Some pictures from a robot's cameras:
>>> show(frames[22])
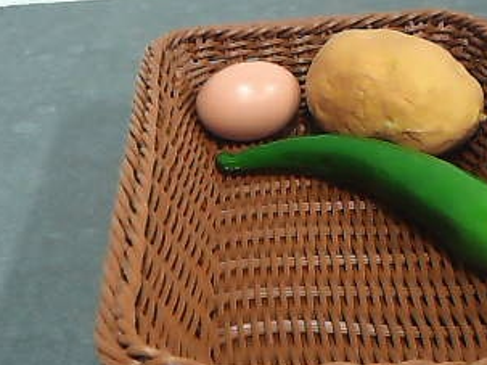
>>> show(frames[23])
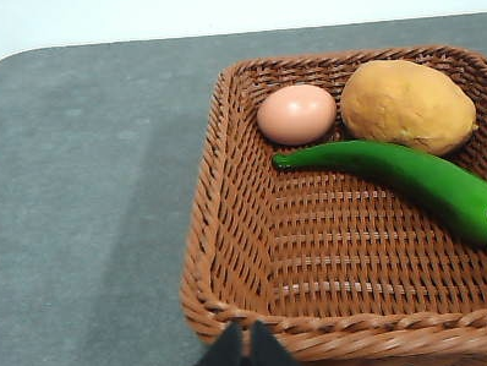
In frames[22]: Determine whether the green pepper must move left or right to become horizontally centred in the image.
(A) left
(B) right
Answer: A
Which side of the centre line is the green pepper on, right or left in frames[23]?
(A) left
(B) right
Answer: B
